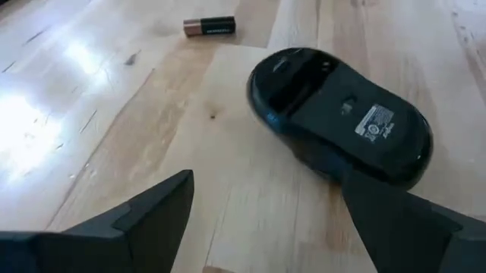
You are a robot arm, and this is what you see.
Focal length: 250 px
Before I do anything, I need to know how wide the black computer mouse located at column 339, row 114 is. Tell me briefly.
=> Close to 6.0 cm.
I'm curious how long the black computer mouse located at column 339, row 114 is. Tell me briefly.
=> I make the black computer mouse located at column 339, row 114 about 10.5 cm.
